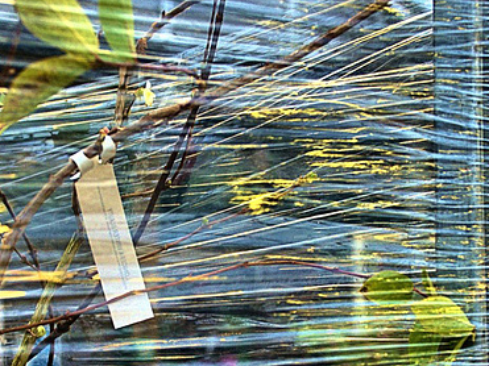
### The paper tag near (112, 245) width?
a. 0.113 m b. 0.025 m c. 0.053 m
b

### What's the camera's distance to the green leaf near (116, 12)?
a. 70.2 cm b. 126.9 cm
a

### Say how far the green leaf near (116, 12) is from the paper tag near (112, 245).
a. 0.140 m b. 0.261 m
a

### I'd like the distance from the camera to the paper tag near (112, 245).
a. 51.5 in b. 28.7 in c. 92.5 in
b

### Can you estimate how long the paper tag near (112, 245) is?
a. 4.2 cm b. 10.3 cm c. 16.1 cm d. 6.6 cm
b

